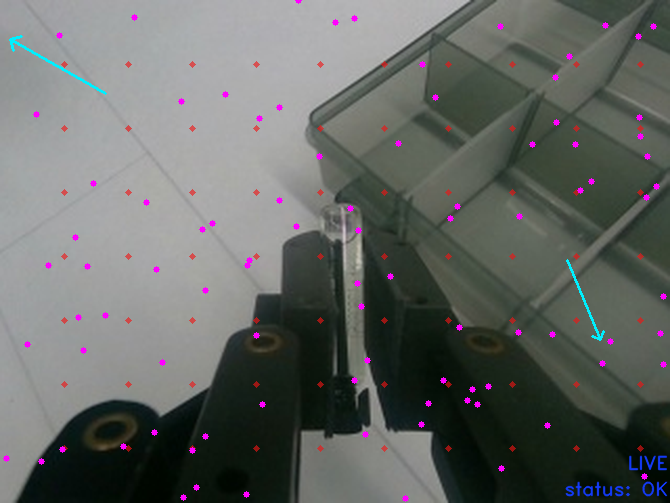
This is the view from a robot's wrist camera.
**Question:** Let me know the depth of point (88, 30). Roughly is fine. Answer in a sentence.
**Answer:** That's 0.27 metres.

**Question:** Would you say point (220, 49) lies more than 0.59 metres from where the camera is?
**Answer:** No.

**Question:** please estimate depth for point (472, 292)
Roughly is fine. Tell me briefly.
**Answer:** 0.14 metres or so.

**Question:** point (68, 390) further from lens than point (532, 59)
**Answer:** No.

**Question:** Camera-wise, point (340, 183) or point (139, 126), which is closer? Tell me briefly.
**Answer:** Point (340, 183), by the look of it.

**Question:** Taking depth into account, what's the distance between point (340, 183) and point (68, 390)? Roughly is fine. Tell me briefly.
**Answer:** Close to 0.13 metres.

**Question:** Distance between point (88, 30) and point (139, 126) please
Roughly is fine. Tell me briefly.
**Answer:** Just about 0.10 metres.

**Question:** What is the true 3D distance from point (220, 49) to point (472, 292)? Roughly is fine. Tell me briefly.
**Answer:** Around 0.19 metres, point to point.

